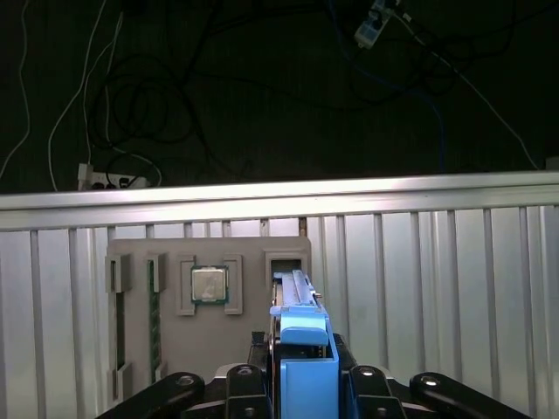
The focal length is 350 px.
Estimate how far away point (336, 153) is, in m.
1.21
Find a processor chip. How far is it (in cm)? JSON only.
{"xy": [208, 278], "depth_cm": 33.9}
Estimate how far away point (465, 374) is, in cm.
36.8
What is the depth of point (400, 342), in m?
0.37
